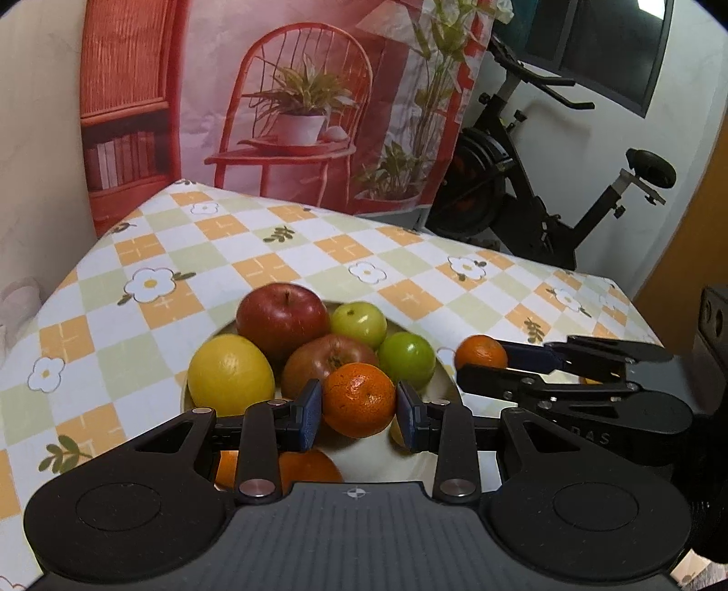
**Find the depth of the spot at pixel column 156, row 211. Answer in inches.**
15.8 inches

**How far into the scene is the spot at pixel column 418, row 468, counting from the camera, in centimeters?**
21.4 centimeters

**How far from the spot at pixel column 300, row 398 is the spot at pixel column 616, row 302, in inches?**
25.4 inches

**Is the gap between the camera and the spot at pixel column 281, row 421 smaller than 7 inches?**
yep

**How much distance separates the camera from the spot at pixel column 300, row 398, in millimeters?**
125 millimeters

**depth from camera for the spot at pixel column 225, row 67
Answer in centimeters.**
54.3 centimeters

